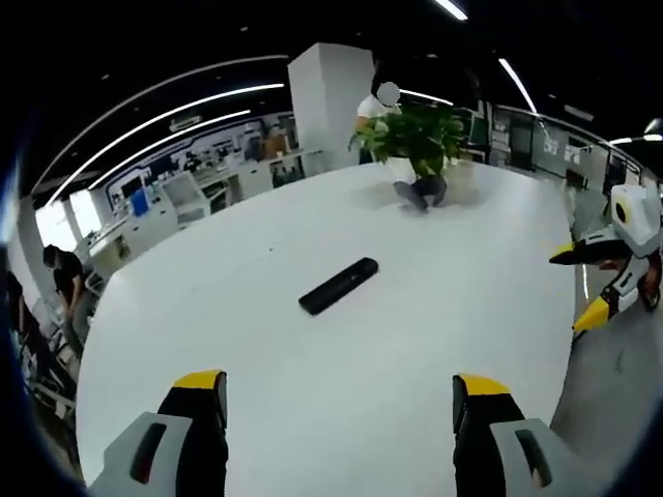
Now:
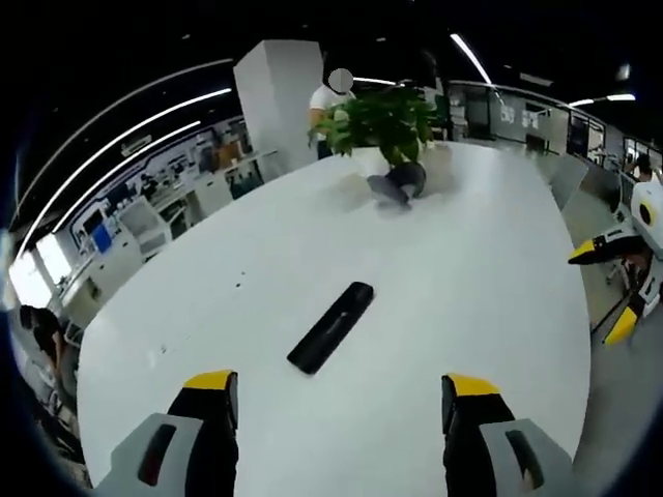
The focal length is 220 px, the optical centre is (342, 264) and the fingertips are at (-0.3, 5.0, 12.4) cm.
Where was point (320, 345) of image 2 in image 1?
[328, 295]
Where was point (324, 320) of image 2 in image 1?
[335, 279]
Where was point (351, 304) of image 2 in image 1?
[359, 272]
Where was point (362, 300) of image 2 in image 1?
[368, 271]
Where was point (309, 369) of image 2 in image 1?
[314, 310]
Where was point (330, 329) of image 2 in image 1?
[339, 285]
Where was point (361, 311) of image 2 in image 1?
[365, 278]
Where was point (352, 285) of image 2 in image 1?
[362, 259]
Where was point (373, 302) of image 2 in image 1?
[377, 274]
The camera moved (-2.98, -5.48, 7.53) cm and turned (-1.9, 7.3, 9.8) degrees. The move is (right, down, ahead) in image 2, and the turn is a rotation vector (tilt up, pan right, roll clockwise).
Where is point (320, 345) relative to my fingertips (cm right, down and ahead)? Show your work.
In image 1: (328, 295)
Lens distortion: too large to triangulate
Estimated depth ≈ 25.5 cm
Right of the camera ≈ -2.6 cm
Down from the camera ≈ 9.9 cm
Offset = (right, down, depth) - fingertips = (-2.6, 9.9, 25.5) - (-0.3, 5.0, 12.4) = (-2.3, 4.9, 13.1) cm
Between the fingers? no
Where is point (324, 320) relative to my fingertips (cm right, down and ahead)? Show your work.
In image 1: (335, 279)
Lens distortion: small
Corrected for the turn = (335, 279) rotated by (1.9, -7.3, -9.8) degrees = (309, 275)
Parallax in y = 275 - 320 = -45 px
Pixels from centre = 275 - 264 = 11 px
Depth = (focal length × move down - pixels from centre × move ahead) / parallax = (220 × (-5.48) - 11 × 7.53) / (-45) = (-1205.6 - 82.83) / (-45) = -1288.43 / (-45) = 28.6 cm
Right of the camera ≈ -2.3 cm
Down from the camera ≈ 7.5 cm
Offset = (right, down, depth) - fingertips = (-2.3, 7.5, 28.6) - (-0.3, 5.0, 12.4) = (-2.0, 2.5, 16.2) cm
Between the fingers? no
